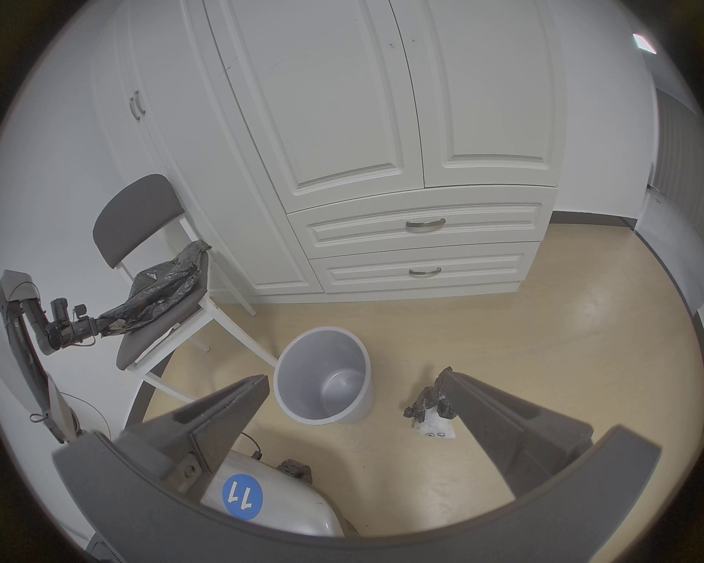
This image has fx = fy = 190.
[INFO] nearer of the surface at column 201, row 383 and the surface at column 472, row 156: The surface at column 472, row 156
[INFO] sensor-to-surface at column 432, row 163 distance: 38.2cm
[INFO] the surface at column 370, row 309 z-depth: 77.3cm
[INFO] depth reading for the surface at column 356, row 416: 41.5cm
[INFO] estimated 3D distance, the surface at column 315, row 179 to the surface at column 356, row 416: 61.4cm
